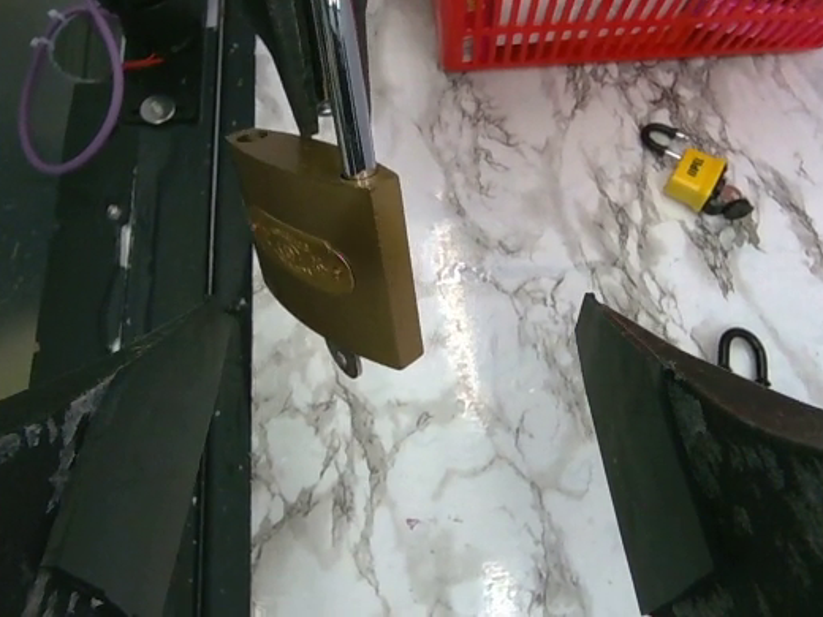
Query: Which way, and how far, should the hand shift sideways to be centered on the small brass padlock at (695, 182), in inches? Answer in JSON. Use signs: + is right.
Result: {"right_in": 9.1}
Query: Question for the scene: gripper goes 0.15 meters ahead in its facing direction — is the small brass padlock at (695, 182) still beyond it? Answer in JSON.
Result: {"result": true}
